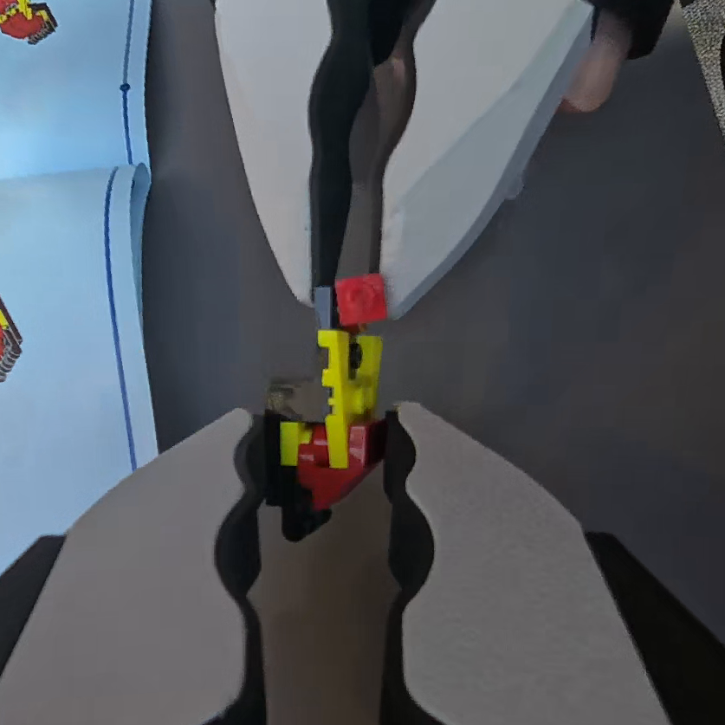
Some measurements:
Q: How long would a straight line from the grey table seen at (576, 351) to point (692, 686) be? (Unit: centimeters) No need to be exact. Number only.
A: 14
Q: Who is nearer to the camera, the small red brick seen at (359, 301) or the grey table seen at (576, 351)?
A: small red brick
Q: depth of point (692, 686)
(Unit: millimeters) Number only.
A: 70
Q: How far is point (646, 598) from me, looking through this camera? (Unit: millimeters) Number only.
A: 82
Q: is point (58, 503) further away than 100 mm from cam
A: yep
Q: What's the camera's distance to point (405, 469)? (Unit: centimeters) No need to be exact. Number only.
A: 11
